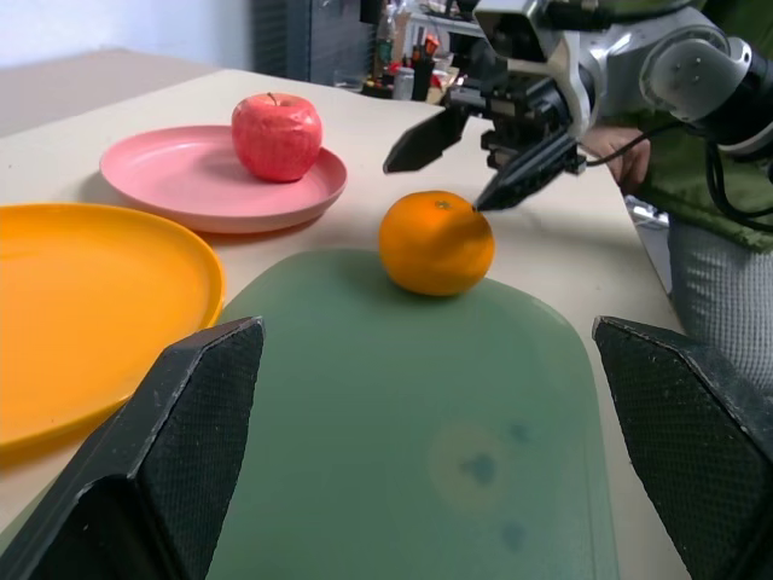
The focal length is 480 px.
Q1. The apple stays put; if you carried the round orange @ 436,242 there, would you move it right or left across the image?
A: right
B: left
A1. B

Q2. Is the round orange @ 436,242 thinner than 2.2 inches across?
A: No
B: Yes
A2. A

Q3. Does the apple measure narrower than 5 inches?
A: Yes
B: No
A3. A

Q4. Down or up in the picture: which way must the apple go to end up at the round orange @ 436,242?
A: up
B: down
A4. B

